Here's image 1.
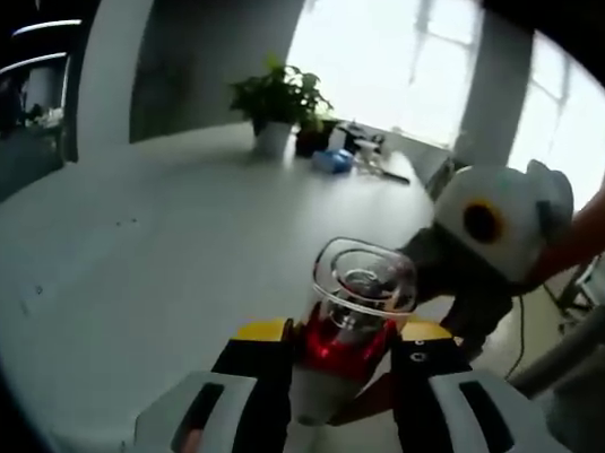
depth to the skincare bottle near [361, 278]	0.09 m
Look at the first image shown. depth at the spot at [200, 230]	0.36 m
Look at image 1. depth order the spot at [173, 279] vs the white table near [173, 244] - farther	the white table near [173, 244]
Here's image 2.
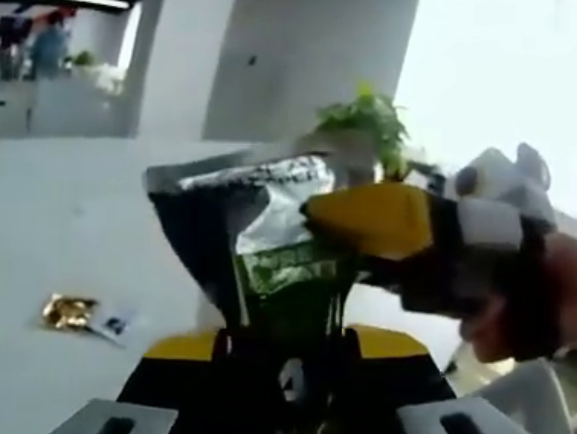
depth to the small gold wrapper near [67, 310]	0.31 m
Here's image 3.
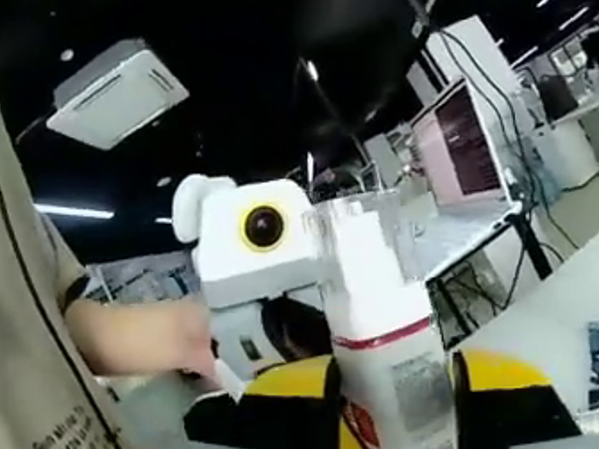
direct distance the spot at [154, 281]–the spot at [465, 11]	5.70 m
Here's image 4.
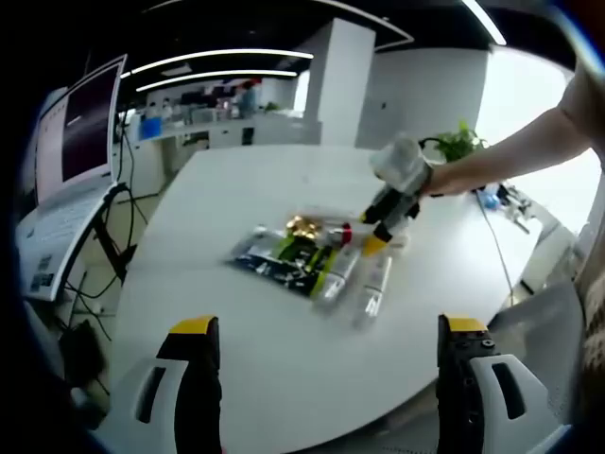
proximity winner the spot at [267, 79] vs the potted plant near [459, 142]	the potted plant near [459, 142]
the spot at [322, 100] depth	2.27 m
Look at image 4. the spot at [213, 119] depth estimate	2.49 m
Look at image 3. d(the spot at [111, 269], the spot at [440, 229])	5.69 m
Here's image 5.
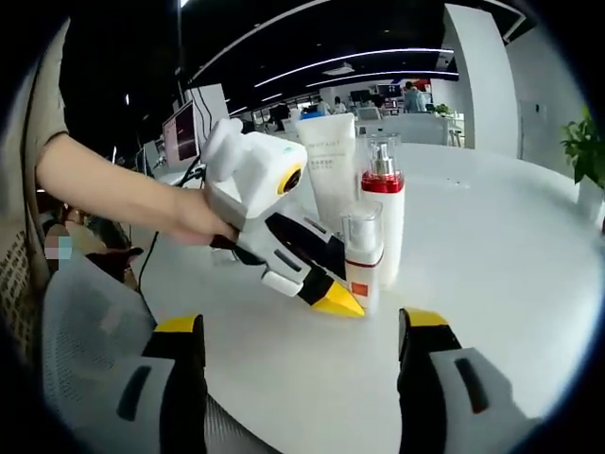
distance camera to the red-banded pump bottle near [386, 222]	0.17 m
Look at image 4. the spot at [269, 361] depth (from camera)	0.18 m
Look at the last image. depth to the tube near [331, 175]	0.18 m
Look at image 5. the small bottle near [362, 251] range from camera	0.14 m
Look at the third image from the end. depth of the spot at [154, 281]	5.38 m
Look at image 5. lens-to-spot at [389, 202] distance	0.16 m
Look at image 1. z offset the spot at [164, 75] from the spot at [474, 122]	0.44 m
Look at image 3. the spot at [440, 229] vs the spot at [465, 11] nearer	the spot at [440, 229]
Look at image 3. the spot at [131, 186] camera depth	4.46 m
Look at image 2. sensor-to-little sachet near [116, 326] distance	0.32 m
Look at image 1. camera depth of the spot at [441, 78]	1.54 m
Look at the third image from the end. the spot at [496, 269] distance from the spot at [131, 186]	4.21 m
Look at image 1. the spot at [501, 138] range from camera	1.51 m
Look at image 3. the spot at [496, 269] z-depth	1.88 m
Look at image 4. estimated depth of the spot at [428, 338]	0.21 m
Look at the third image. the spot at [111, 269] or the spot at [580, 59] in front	the spot at [580, 59]
